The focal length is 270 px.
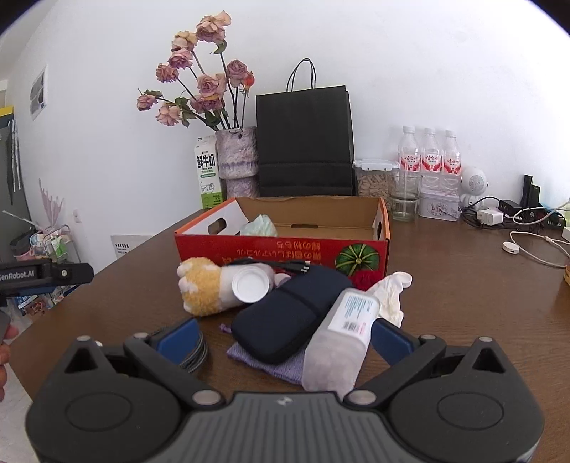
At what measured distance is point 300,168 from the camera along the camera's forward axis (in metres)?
0.676

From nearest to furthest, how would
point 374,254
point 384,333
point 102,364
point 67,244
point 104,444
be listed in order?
point 104,444 → point 102,364 → point 384,333 → point 374,254 → point 67,244

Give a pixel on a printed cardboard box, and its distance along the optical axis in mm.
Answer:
(285,249), 360 mm

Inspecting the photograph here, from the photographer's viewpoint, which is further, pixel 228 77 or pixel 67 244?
pixel 67 244

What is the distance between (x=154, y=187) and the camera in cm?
100.5

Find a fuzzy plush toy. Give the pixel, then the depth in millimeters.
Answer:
[207, 285], 300 millimeters

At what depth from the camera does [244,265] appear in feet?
1.085

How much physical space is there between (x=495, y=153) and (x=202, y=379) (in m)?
0.885

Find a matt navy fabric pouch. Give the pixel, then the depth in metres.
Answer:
(289,313), 0.258 metres

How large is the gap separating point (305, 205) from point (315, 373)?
421 mm

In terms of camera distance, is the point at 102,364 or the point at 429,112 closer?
the point at 102,364

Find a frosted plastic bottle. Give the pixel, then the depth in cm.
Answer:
(338,342), 18.0 cm

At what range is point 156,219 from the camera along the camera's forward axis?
1077mm

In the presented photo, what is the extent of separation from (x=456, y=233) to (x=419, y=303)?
305 mm

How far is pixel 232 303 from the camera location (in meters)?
0.312

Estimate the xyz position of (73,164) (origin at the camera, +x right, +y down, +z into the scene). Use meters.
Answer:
(-1.274, -0.561, 1.138)

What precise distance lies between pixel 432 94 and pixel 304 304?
0.705 m

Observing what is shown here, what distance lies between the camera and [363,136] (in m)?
0.684

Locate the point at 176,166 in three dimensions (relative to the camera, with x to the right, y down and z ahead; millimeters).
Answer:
(-421, -353, 925)

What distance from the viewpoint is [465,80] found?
1.630 ft

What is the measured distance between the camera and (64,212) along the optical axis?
53.42 inches
